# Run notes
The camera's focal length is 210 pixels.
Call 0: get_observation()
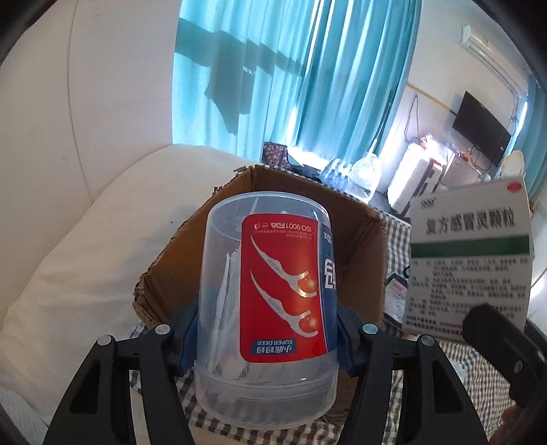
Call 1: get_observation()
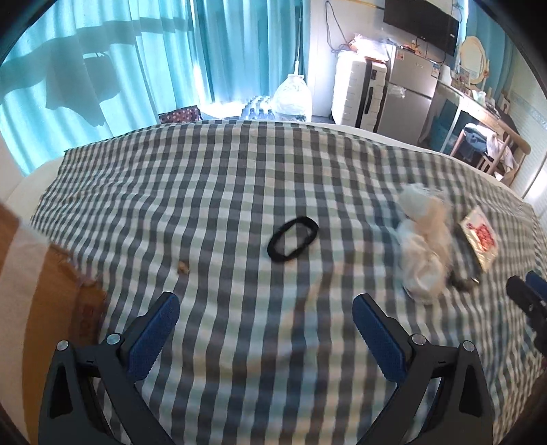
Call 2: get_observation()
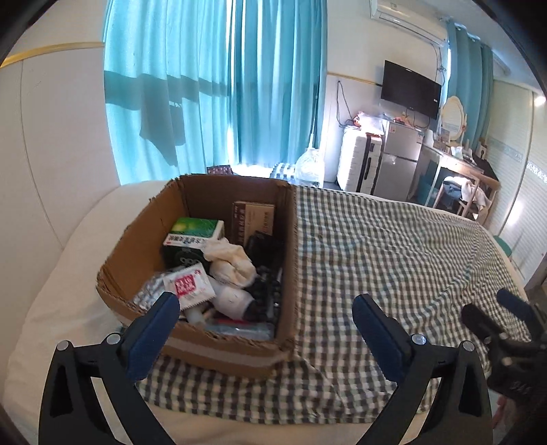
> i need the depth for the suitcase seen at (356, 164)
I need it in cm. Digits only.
163.9
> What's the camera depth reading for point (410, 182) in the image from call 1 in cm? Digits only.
18.8
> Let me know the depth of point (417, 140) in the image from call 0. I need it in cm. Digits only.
143.7
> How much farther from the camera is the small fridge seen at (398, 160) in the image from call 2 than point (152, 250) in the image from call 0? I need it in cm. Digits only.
117.0
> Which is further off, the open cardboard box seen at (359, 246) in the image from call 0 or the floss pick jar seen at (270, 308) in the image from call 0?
open cardboard box
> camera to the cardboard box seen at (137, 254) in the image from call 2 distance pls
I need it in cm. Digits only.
27.1
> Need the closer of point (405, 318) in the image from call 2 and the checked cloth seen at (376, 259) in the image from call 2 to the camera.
point (405, 318) in the image from call 2
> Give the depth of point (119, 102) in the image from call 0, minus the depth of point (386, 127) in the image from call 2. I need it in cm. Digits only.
-108.3
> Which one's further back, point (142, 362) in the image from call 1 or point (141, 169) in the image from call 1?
point (141, 169) in the image from call 1
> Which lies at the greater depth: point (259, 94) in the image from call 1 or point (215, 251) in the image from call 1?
point (259, 94) in the image from call 1
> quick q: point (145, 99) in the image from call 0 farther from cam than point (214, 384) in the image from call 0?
yes
